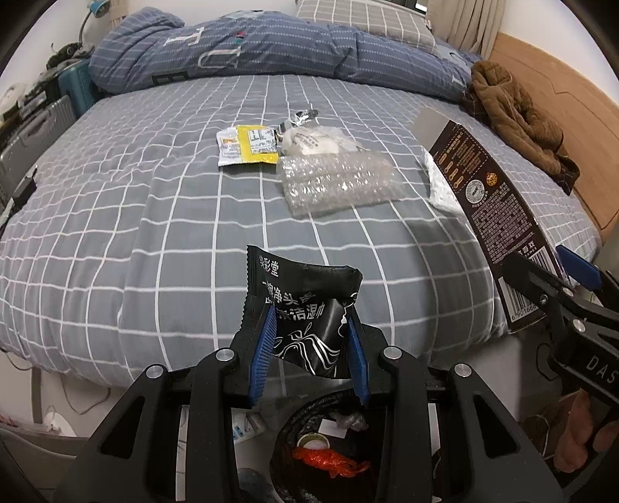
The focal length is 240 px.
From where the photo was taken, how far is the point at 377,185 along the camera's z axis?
0.253 meters

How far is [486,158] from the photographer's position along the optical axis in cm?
11.6

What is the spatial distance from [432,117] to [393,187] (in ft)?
0.359

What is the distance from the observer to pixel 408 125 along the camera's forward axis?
446 mm

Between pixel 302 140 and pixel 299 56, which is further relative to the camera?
pixel 299 56

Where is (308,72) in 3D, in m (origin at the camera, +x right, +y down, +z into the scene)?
(0.004, -0.622, 0.641)

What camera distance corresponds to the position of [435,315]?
0.621 feet

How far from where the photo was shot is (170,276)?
17.5 cm

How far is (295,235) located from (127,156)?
325 mm

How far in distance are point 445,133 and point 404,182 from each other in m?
0.151

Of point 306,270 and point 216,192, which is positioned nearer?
point 306,270

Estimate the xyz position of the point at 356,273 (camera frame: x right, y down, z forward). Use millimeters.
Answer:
(23, 9, 108)

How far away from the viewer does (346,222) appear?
234 mm

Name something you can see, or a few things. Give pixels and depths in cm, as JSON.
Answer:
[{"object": "black wrapper", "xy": [305, 309], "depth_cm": 11.1}]

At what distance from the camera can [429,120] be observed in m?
0.159

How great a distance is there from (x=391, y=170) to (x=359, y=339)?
23.6cm

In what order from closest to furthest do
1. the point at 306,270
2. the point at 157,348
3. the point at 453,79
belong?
the point at 306,270 → the point at 157,348 → the point at 453,79

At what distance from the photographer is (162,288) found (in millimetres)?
168
